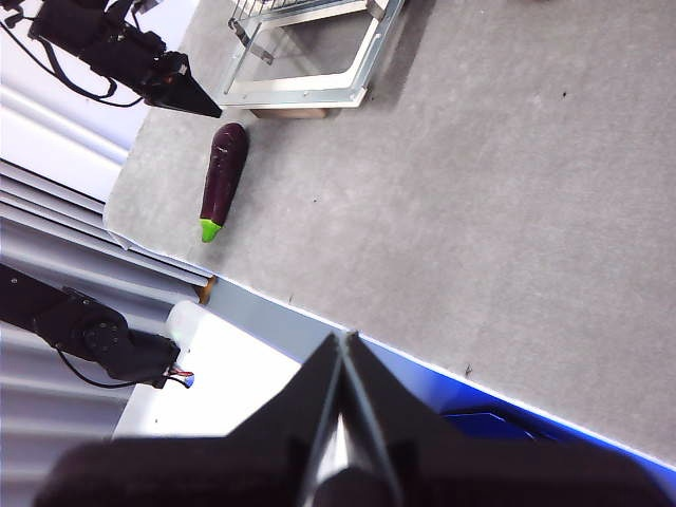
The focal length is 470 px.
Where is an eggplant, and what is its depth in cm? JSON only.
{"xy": [219, 181], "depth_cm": 64.0}
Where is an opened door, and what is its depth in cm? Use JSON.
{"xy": [317, 58], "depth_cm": 65.1}
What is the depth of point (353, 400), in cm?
10.5
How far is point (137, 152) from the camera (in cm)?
88.7
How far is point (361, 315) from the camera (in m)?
0.47
